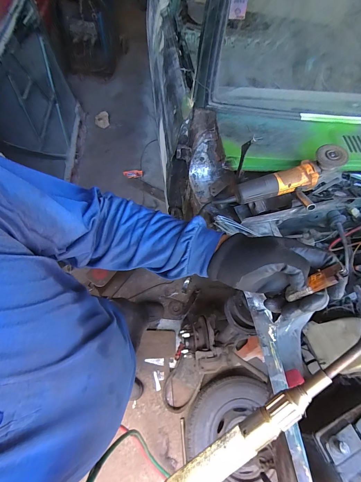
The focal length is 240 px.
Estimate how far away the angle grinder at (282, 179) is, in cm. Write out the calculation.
Opposite edges: (215, 204), (341, 146)
Actual size ≈ 35.8 cm
Size in pixels = sqrt((341 - 215)^2 + (204 - 146)^2) = 139 px
Depth = focal length * actual size / size in pixels = 240 * 35.8 / 139 = 61.8 cm
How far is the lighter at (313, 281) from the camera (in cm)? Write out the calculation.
Opposite edges: (285, 298), (346, 269)
Actual size ≈ 8.3 cm
Size in pixels = sqrt((346 - 285)^2 + (298 - 269)^2) = 68 px
Depth = focal length * actual size / size in pixels = 240 * 8.3 / 68 = 29.3 cm
